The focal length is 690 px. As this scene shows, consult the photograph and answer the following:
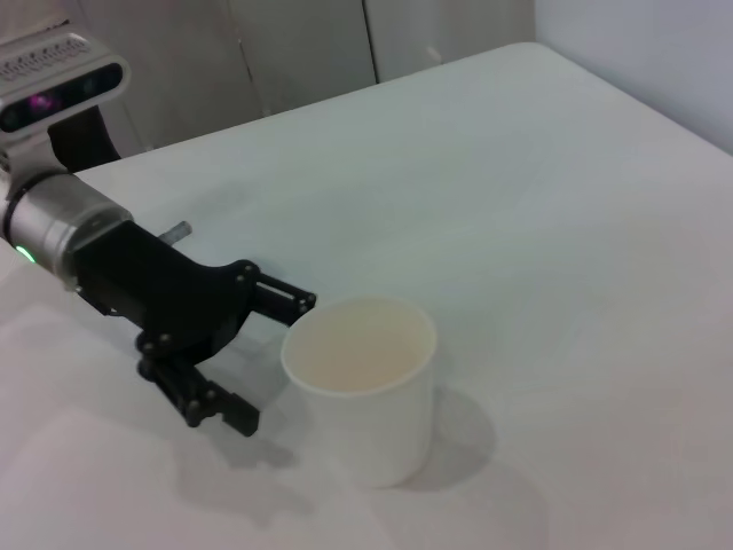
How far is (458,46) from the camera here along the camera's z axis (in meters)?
1.157

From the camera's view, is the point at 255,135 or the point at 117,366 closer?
the point at 117,366

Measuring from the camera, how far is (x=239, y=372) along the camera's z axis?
46.5 centimetres

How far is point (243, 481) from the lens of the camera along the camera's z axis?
1.297 ft

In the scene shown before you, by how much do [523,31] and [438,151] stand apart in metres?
0.341

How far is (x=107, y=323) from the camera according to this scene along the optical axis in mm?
529

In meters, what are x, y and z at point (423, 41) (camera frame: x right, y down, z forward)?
(0.092, -0.441, 1.306)

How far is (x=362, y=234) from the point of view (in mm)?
573

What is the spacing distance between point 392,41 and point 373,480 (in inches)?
49.30

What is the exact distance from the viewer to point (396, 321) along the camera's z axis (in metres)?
0.369

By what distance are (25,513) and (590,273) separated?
0.390 m

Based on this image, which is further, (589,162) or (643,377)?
(589,162)

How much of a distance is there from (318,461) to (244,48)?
4.509 ft

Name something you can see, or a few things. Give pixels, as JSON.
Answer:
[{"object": "cup", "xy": [364, 384]}]

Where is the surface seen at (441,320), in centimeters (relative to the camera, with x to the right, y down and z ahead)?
(4.6, 3.0, 47.7)

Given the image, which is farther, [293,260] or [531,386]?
[293,260]

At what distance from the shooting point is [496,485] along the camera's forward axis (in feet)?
1.213

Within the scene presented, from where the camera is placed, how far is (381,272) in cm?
52.9
